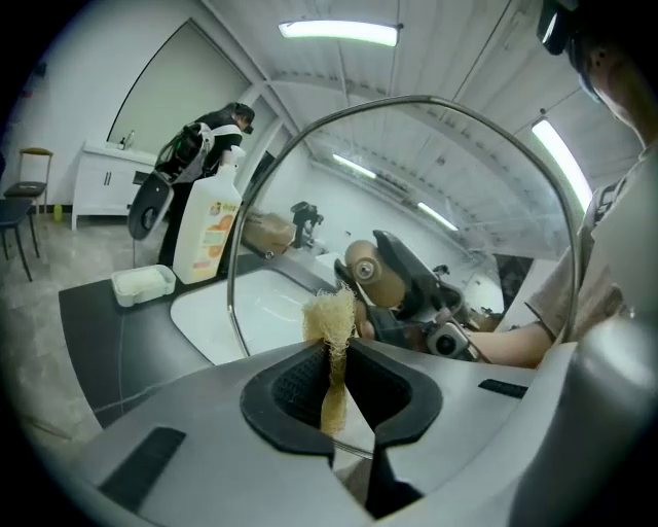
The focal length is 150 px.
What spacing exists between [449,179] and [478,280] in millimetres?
3789

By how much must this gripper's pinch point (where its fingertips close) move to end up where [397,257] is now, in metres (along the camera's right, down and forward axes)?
(0.045, -0.057, 0.017)

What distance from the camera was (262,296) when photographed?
43.1 centimetres

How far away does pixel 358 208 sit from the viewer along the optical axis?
15.273 ft

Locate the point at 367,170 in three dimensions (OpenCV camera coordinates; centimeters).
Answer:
(81.8, -233.3, 355.6)

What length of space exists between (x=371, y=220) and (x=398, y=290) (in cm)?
483.5

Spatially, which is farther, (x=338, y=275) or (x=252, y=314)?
(x=252, y=314)

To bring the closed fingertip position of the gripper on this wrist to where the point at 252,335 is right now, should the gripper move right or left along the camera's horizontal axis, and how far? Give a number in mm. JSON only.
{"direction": "left", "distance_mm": 183}

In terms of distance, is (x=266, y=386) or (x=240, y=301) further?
(x=240, y=301)

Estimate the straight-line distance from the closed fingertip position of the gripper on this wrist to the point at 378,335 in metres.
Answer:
0.034

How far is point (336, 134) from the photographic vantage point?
3.021 meters

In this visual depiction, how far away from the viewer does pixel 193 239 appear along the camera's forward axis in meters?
0.243

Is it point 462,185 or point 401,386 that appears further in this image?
point 462,185

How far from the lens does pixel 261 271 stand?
21.72 inches

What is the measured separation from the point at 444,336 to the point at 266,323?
0.362 m

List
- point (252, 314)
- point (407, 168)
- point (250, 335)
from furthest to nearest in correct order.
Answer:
point (407, 168) → point (252, 314) → point (250, 335)

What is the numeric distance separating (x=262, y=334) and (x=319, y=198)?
16.368 ft

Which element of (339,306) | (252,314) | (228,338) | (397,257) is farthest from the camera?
(252,314)

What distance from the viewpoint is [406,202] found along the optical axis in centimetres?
418.4

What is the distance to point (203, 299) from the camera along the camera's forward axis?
27.8cm

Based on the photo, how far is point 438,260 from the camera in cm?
443.3

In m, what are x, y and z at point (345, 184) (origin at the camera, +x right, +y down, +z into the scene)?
(0.339, -2.433, 4.554)

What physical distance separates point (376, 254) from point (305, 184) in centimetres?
533.8

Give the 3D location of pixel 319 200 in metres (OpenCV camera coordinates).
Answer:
(-0.508, -2.005, 4.776)

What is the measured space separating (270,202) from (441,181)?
419.9 cm

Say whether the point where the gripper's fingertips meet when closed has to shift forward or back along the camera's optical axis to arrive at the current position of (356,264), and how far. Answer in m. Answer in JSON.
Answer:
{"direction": "forward", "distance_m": 0.022}

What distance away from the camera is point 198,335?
0.679ft
